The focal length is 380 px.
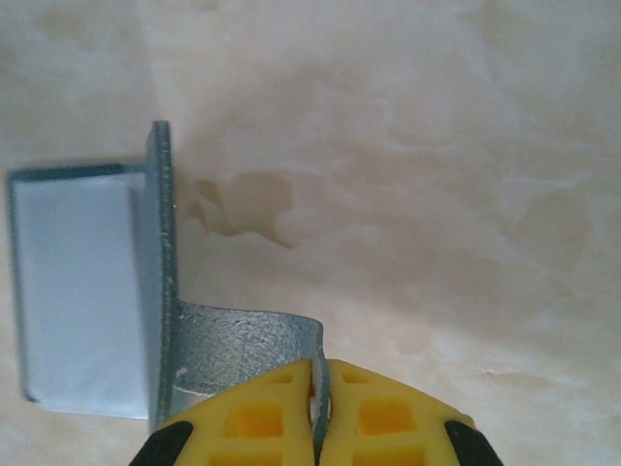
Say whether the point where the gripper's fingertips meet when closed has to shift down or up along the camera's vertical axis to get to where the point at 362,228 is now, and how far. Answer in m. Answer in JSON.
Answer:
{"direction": "up", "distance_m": 0.038}

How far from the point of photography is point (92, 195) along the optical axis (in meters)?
0.156

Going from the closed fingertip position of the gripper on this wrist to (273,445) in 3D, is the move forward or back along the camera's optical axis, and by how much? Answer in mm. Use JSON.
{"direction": "back", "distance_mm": 35}

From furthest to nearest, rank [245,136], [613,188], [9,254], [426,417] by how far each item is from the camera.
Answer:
[9,254] → [245,136] → [613,188] → [426,417]

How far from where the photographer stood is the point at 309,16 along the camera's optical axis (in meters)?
0.135

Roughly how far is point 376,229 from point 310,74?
6.0cm

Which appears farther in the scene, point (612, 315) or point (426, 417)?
point (612, 315)

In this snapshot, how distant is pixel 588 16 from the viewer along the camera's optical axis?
0.376 ft

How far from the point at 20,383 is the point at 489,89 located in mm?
237

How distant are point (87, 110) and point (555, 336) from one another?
0.650 ft

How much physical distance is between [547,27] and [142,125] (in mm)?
149

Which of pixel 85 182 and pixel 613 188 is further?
pixel 85 182

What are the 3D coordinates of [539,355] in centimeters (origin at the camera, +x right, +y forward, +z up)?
(7.5, 12.5, -3.9)

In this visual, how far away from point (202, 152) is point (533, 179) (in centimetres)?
11.8

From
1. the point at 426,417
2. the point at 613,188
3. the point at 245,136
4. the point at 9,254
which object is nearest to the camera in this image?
the point at 426,417

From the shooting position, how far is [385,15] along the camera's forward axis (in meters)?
0.129

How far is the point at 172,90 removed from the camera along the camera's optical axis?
15.0 centimetres

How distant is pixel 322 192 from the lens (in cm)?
13.9

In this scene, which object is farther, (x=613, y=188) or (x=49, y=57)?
(x=49, y=57)

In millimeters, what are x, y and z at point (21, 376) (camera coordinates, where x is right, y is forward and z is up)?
(-137, 179, -66)

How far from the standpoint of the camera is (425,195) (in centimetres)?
13.0

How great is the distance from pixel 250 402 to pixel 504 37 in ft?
0.424

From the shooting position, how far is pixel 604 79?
0.115 meters

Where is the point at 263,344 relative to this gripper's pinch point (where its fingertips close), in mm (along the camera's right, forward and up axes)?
(-18, 43, -3)

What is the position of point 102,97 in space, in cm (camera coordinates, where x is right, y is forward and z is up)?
(-8.7, 15.8, 5.8)

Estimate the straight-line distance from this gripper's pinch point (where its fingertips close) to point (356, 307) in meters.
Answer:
0.049

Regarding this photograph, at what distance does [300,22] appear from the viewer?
0.136 meters
